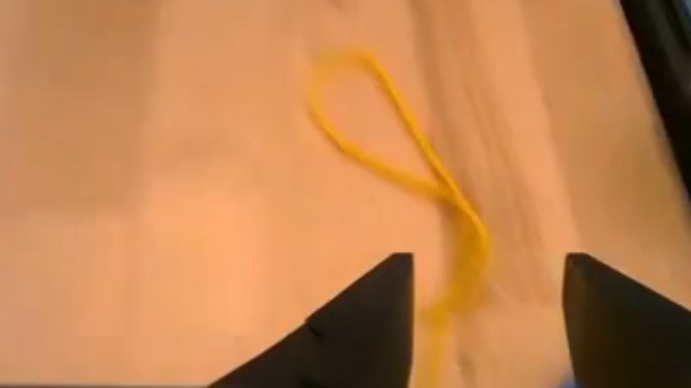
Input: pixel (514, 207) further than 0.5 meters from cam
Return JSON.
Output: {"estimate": false}
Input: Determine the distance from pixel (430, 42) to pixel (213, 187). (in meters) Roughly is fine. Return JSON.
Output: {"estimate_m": 0.10}
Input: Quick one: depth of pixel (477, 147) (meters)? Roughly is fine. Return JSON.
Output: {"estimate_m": 0.20}
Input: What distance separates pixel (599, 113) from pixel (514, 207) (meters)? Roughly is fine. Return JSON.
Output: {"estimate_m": 0.06}
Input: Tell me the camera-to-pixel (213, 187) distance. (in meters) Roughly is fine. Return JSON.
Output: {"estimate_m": 0.19}
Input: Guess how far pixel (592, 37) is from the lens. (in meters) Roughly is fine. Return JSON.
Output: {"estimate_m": 0.22}
